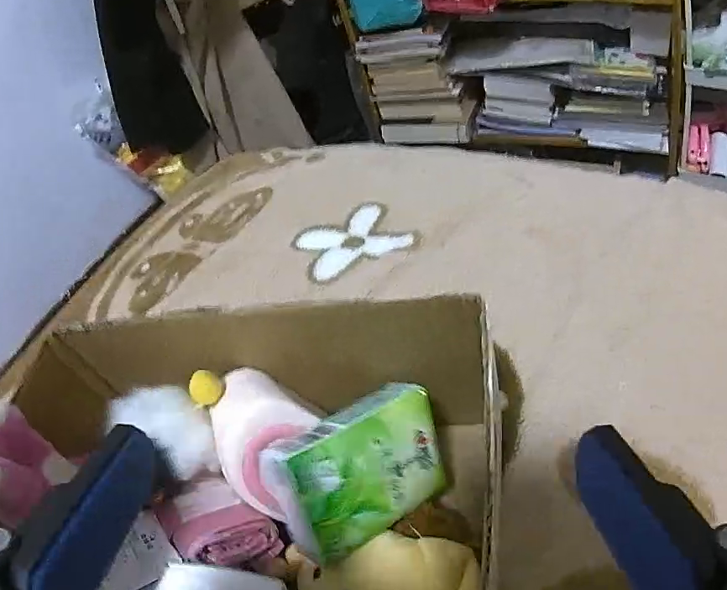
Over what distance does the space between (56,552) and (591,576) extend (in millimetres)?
230

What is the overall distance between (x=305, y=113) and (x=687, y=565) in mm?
1207

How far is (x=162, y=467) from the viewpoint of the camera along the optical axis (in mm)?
216

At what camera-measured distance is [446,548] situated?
7.56 inches

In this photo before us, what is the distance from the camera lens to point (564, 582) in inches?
8.14

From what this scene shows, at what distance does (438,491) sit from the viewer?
0.752 ft

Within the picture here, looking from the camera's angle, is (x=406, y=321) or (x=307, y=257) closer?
(x=406, y=321)

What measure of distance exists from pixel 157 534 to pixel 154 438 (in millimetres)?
46

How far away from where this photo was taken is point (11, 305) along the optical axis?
105.7 cm

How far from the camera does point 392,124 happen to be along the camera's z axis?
1145 mm

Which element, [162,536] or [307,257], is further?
[307,257]

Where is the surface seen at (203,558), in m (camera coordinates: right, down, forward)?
(-0.072, 0.119, 0.203)

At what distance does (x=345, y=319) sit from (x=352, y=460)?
0.058 metres

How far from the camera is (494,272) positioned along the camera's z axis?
0.362m

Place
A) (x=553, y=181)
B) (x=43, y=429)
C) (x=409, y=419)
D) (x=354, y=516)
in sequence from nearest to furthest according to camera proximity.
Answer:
(x=354, y=516)
(x=409, y=419)
(x=43, y=429)
(x=553, y=181)

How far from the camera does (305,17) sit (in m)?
1.070

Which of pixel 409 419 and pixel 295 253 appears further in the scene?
pixel 295 253

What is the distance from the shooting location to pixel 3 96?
2.984 feet

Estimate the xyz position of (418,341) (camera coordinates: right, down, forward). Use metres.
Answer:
(0.023, 0.020, 0.219)

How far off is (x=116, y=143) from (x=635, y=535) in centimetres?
124.9

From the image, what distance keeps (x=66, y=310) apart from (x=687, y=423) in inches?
22.76

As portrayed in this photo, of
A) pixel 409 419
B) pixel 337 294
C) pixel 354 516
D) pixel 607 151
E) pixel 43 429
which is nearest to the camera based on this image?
pixel 354 516

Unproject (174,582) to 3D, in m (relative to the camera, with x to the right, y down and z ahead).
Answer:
(-0.068, 0.104, 0.157)
